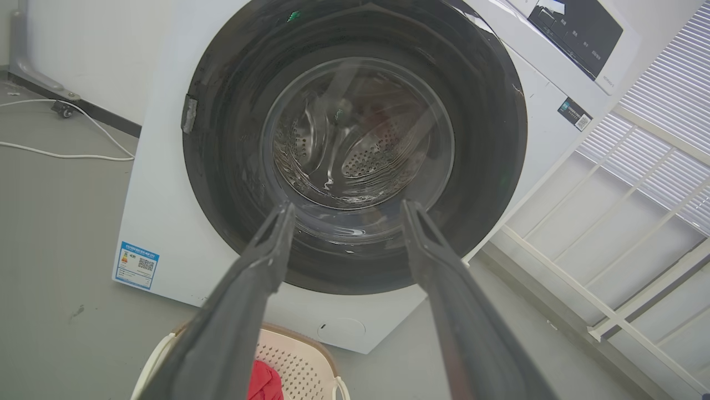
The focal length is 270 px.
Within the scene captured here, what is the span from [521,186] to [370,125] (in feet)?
0.954

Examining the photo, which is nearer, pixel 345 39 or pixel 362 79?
pixel 345 39

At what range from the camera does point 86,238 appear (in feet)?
2.022

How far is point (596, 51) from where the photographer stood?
15.34 inches

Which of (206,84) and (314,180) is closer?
(206,84)

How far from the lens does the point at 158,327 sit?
542 millimetres

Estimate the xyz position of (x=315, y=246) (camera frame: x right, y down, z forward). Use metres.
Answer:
(-0.067, 0.096, 0.490)

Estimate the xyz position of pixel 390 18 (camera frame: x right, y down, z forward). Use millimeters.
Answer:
(45, -209, 320)

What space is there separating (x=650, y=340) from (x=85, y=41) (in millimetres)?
2978

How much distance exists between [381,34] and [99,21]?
1021 mm

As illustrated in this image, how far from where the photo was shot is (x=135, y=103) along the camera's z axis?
36.96 inches

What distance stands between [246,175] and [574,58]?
527 mm

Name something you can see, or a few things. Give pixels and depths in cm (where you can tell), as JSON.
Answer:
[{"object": "white railing", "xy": [627, 323]}, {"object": "door", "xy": [221, 166], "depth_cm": 40.4}]

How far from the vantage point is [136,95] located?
0.926 m

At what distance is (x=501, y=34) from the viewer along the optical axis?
14.40 inches

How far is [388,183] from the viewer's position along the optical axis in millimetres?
528

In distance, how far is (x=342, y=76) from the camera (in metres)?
0.394

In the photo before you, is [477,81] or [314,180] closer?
[477,81]
